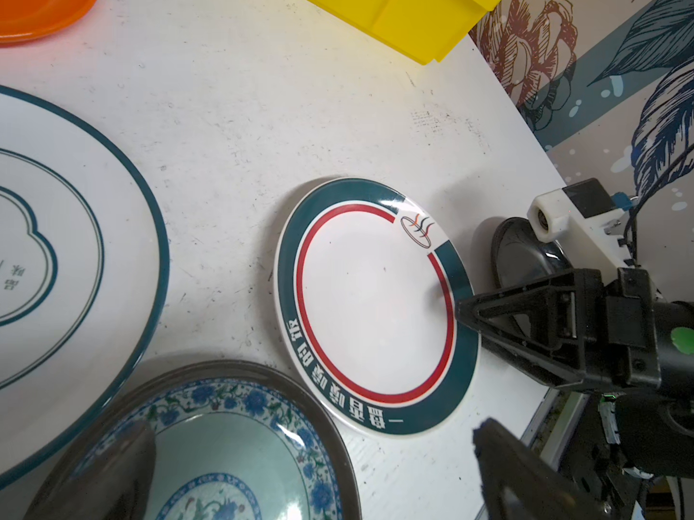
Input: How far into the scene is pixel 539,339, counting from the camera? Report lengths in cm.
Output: roughly 26.0 cm
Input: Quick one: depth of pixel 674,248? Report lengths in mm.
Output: roughly 524 mm
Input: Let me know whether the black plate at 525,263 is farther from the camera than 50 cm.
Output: no
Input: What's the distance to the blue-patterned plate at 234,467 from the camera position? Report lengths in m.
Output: roughly 0.166 m
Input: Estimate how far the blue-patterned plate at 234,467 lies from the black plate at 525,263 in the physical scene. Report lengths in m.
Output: roughly 0.339 m
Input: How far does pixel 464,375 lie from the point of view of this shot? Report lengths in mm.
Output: roughly 265 mm
